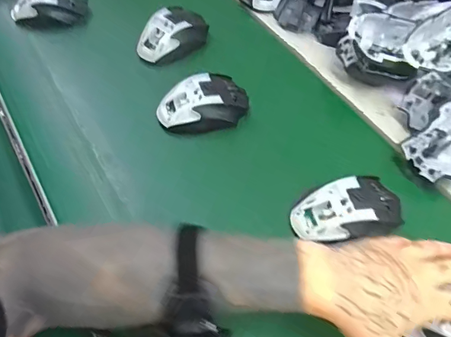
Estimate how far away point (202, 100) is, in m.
0.495
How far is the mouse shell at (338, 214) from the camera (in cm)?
42.8
